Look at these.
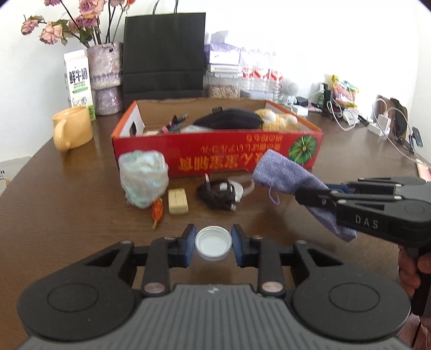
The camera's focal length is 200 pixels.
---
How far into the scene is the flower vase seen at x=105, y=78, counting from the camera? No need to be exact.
That's 49 centimeters.

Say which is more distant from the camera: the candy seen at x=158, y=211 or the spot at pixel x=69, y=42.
Probably the spot at pixel x=69, y=42.

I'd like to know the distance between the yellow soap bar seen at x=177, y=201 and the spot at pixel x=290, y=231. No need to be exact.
They're about 13 centimeters apart.

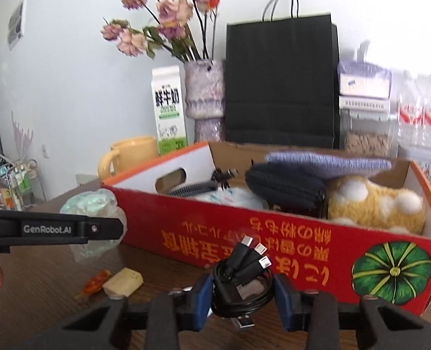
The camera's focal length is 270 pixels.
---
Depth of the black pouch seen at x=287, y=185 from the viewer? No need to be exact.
Close to 21 centimeters.

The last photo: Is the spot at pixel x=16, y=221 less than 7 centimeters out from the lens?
No

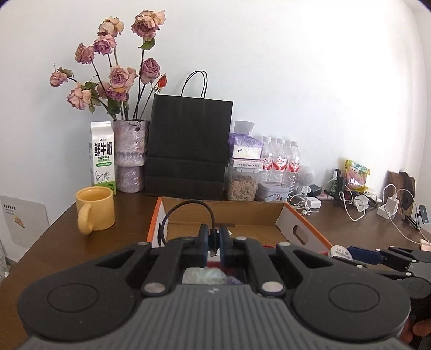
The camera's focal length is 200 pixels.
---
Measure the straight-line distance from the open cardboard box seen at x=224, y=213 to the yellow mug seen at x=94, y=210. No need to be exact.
approx 31 centimeters

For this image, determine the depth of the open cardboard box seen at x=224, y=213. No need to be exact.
It's about 50 centimeters away.

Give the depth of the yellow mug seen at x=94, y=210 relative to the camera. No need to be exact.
Close to 38 centimeters.

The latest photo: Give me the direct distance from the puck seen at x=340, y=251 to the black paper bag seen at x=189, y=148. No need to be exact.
Just about 51 centimeters.

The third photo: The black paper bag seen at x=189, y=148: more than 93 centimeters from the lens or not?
No

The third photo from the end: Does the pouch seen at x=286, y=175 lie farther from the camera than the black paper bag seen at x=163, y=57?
No

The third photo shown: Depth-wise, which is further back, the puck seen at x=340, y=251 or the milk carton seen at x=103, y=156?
The milk carton is further away.

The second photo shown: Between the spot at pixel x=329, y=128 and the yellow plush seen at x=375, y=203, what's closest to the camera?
The yellow plush seen at x=375, y=203 is nearer the lens.

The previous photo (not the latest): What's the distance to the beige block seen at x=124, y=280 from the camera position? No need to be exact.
Estimated at 21 centimeters.

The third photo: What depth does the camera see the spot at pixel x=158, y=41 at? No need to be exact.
Estimated at 60 centimeters.

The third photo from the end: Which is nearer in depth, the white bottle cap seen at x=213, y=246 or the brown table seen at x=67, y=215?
The white bottle cap is in front.

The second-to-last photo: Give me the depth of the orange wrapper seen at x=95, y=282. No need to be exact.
The camera is 21 centimeters from the orange wrapper seen at x=95, y=282.

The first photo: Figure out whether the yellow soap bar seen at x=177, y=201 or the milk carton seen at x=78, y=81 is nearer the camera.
The yellow soap bar sits closer.

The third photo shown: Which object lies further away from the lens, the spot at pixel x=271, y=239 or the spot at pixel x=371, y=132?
The spot at pixel x=371, y=132 is further away.

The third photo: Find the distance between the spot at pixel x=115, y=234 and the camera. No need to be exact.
Approximately 40 centimeters.

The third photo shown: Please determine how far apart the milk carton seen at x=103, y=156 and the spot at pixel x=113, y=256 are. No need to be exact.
Approximately 55 centimeters.

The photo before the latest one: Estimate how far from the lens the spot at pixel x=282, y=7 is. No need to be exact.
Maybe 59 centimeters.

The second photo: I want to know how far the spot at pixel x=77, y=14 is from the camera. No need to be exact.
Looks like 100 centimeters.

